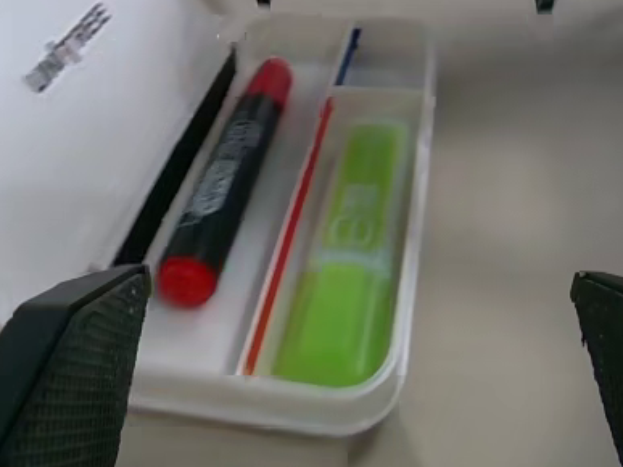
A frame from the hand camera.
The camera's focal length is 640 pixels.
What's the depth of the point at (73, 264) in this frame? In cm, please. 16.4 centimeters
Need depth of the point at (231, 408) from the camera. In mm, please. 145 millimeters
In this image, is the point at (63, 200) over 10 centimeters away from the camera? yep
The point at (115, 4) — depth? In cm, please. 20.2 centimeters
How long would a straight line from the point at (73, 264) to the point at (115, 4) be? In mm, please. 89 millimeters
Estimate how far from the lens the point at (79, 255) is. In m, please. 0.166 meters
